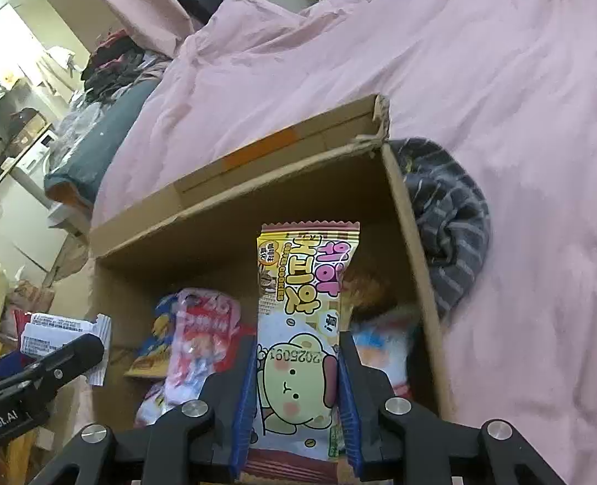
(1) How far into the scene is the yellow cookie pack @ (302, 333), counting from the camera, in millimetres? A rough figure will do.
Solution: It's about 102 mm away.
(2) depth of the spot at (78, 181)
Measure in millimetres. A rough figure will do.
Solution: Approximately 498 mm.
(3) Range to the spot at (5, 232), in millimetres? A rough figure will do.
Solution: 1772 mm or so.
